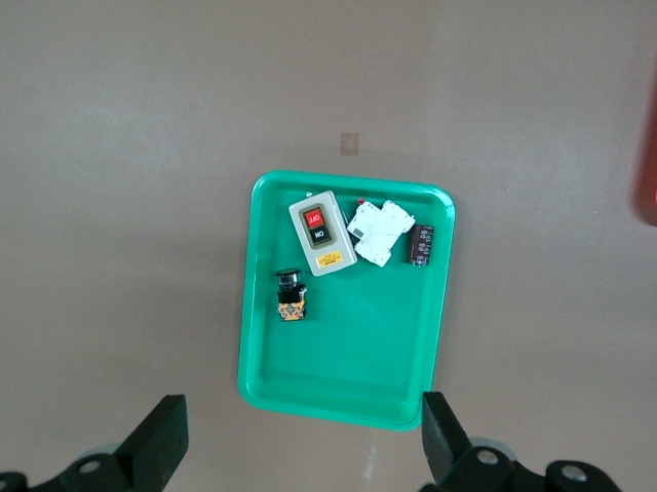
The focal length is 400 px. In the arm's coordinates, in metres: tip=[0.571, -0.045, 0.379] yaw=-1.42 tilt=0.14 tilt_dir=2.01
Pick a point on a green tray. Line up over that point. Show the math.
Green tray: pixel (354, 364)
Spot straight below the gripper: (361, 260)
Error right in the image ≈ -0.010 m
Error up in the image ≈ -0.148 m
Image right, in the arm's axes = (cos(yaw), sin(yaw)) = (cos(-1.42), sin(-1.42)) = (0.150, -0.989)
Image up, in the arm's axes = (-sin(yaw), cos(yaw)) = (0.989, 0.150)
Move = error right × image right + error up × image up = -0.010 × (0.150, -0.989) + (-0.148) × (0.989, 0.150) = (-0.148, -0.012) m
New position = tip + move = (0.571, -0.045) + (-0.148, -0.012) = (0.423, -0.057) m
Distance to move = √((-0.148)² + (-0.012)²) = 0.148 m
Lined up to begin with (within 0.02 m)? 0.148 ≥ 0.02, so no
